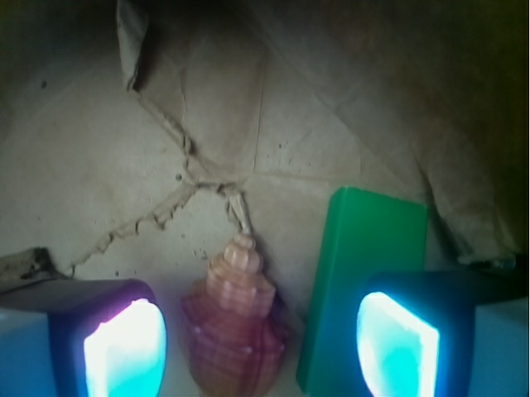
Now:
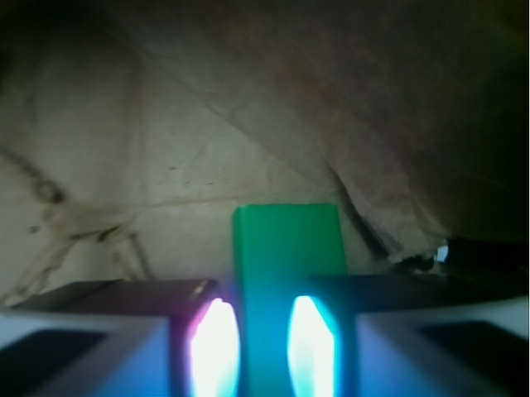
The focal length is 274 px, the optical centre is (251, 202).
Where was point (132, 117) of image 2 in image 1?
[256, 98]
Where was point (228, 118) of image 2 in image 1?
[335, 110]
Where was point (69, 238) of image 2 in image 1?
[197, 185]
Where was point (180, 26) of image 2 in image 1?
[308, 25]
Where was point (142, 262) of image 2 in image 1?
[244, 215]
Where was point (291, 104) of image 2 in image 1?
[395, 105]
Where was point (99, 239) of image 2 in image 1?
[217, 190]
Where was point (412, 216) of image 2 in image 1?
[490, 226]
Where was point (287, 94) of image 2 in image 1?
[394, 96]
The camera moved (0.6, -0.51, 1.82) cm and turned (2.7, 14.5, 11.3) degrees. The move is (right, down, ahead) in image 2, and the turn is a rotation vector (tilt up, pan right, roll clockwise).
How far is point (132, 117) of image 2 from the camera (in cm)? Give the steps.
Same point in image 1: (256, 98)
Lens distortion: small
Corrected for the turn = (256, 98) rotated by (-2.7, -14.5, -11.3) degrees = (166, 117)
Shift in x = 166 - 132 = 34 px
Pixels from centre = 166 - 251 = -85 px
Depth = (focal length * move right - pixels from centre * move ahead) / shift = (274 * 0.6 - (-85) * 1.82) / 34 = (164.4 - (-154.7)) / 34 = 319.1 / 34 = 9.4 cm
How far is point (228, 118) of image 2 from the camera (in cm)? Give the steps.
Same point in image 1: (335, 110)
Lens distortion: small
Corrected for the turn = (335, 110) rotated by (-2.7, -14.5, -11.3) degrees = (246, 120)
Shift in x = 246 - 228 = 18 px
Pixels from centre = 246 - 251 = -5 px
Depth = (focal length * move right - pixels from centre * move ahead) / shift = (274 * 0.6 - (-5) * 1.82) / 18 = (164.4 - (-9.1)) / 18 = 173.5 / 18 = 9.6 cm
